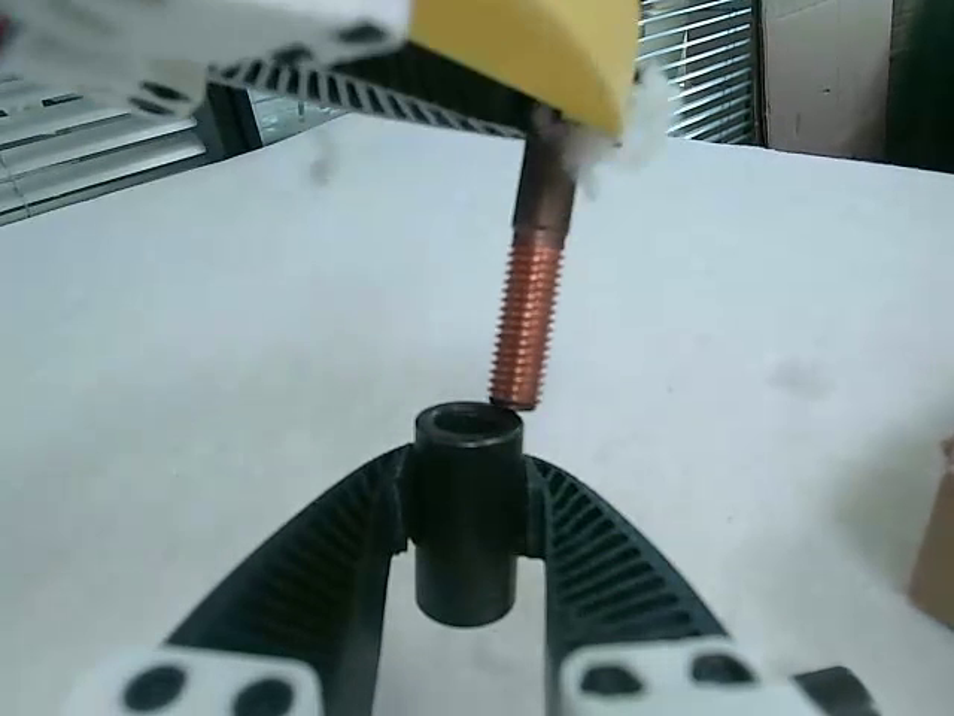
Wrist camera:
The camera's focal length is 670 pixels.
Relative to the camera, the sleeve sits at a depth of 114 millimetres.
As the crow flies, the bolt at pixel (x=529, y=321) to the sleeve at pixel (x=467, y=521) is 36 millimetres.
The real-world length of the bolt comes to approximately 45 millimetres.
